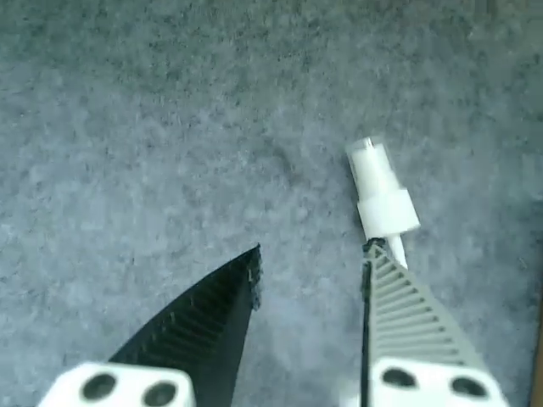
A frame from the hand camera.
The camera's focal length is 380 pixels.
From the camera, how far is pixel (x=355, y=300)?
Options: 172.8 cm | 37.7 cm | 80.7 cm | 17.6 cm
17.6 cm
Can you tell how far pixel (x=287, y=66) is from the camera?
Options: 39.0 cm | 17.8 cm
17.8 cm
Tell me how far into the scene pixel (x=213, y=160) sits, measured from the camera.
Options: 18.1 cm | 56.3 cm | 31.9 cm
18.1 cm
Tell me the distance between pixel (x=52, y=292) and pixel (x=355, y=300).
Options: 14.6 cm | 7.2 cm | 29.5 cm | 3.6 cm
14.6 cm
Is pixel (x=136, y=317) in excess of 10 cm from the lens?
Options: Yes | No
Yes
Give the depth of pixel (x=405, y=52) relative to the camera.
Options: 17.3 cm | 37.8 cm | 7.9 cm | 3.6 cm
17.3 cm
